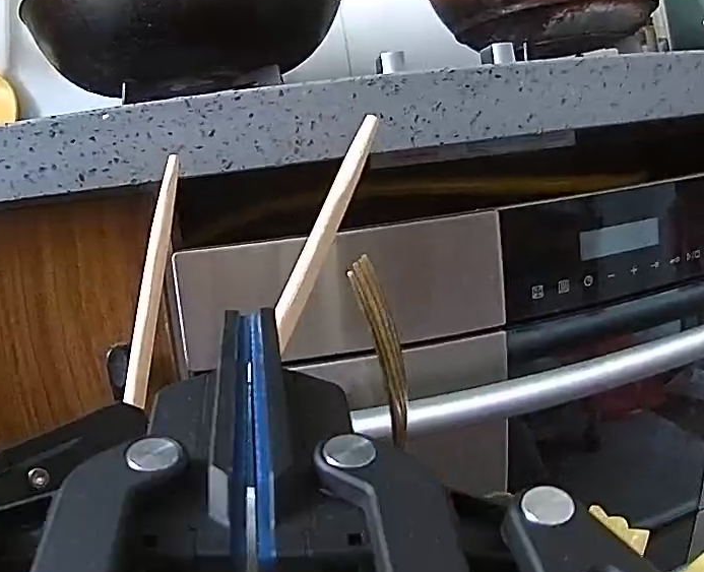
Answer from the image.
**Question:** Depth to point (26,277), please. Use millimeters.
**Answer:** Approximately 337 mm

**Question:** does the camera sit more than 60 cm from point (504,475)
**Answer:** Nope

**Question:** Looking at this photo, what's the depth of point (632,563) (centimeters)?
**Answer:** Approximately 6.9 cm

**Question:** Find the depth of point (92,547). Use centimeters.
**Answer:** Approximately 6.3 cm

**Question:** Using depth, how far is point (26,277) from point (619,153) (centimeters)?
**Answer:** Approximately 46.8 cm

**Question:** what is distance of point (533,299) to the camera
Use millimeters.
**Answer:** Approximately 399 mm

